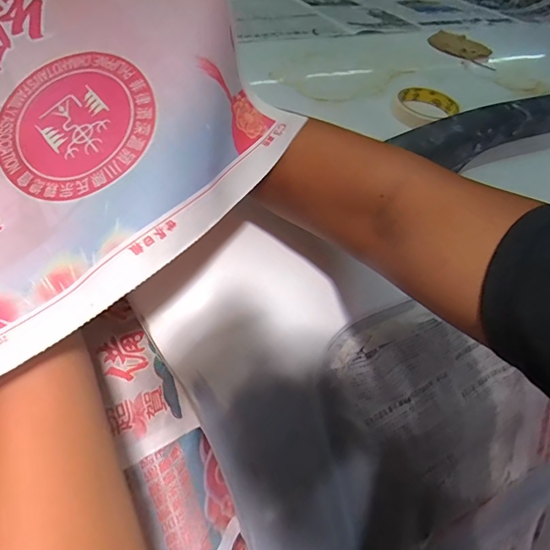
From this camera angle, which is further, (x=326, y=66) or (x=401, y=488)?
(x=326, y=66)

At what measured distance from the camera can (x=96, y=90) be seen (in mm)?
237

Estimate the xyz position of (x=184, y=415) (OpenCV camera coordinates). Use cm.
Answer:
(-8.1, 12.5, 38.7)

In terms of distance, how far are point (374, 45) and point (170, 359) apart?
2.244 feet

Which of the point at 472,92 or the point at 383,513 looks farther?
the point at 472,92

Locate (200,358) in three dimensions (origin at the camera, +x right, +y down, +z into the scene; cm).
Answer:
(-6.2, 6.7, 34.9)

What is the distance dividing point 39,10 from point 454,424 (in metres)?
0.557

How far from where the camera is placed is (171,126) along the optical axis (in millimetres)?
231

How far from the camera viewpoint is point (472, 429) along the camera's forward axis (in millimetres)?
524

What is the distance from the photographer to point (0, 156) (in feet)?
0.775

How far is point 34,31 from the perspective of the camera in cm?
25.0

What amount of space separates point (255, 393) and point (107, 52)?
28.7 centimetres

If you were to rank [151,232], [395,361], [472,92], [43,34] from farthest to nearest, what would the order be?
[472,92], [395,361], [43,34], [151,232]

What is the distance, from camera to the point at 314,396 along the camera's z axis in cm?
40.4

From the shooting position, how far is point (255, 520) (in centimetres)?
42.1

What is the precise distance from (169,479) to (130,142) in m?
0.295

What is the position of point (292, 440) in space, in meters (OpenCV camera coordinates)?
(0.016, 0.156, 0.409)

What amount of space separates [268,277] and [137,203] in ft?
0.552

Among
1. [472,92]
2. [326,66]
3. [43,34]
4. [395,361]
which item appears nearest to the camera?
[43,34]

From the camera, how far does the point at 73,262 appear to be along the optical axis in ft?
0.710

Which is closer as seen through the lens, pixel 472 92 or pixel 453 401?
pixel 453 401

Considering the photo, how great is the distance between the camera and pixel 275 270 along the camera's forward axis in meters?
0.371

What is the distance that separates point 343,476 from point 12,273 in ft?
1.261
